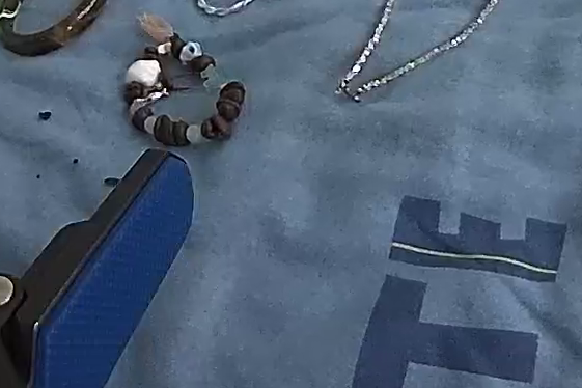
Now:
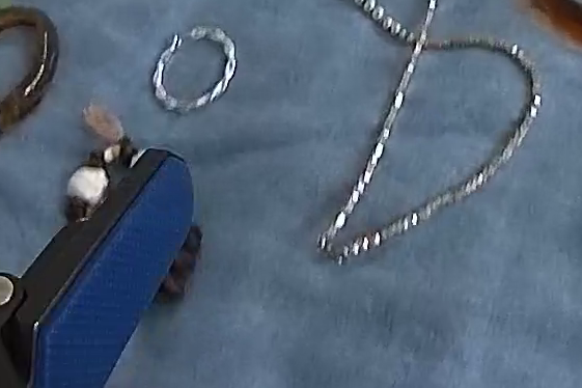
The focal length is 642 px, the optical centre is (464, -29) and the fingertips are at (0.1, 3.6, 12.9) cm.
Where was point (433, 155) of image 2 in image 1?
[424, 23]
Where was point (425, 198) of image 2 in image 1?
[420, 52]
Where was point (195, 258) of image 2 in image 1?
[240, 106]
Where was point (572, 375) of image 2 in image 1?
[539, 172]
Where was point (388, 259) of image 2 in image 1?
[393, 95]
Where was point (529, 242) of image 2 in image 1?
[500, 76]
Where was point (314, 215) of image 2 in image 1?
[334, 70]
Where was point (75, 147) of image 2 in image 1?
[131, 48]
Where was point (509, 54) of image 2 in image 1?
out of view
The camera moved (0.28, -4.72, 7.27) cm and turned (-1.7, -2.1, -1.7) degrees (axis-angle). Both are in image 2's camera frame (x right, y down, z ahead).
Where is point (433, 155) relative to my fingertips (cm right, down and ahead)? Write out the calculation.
Match in image 1: (424, 23)
Lens distortion: small
With the camera's turn undone = (424, 23) rotated by (1.7, 2.1, 1.7) degrees = (446, 3)
Shift in y = 3 - 155 = -152 px
Pixels from centre = 3 - (-29) = 32 px
Depth = (focal length * move down - pixels from centre * move ahead) / shift = (642 * (-4.72) - 32 * 7.27) / (-152) = (-3030.24 - 232.64) / (-152) = -3262.88 / (-152) = 21.5 cm
Right of the camera ≈ -1.1 cm
Down from the camera ≈ 6.3 cm
From the fingertips = (right, down, depth) - fingertips = (-1.1, 6.3, 21.5) - (0.1, 3.6, 12.9) = (-1.2, 2.7, 8.6) cm
Is that point where the fingertips would close? no
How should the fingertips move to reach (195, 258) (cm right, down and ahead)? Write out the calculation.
Match in image 1: (240, 106)
Lens distortion: too large to triangulate
Depth ≈ 18.2 cm
Right of the camera ≈ -8.8 cm
Down from the camera ≈ 9.4 cm
From the fingertips = (right, down, depth) - fingertips = (-8.8, 9.4, 18.2) - (0.1, 3.6, 12.9) = (-8.9, 5.8, 5.3) cm
Is that point where the fingertips would close? no
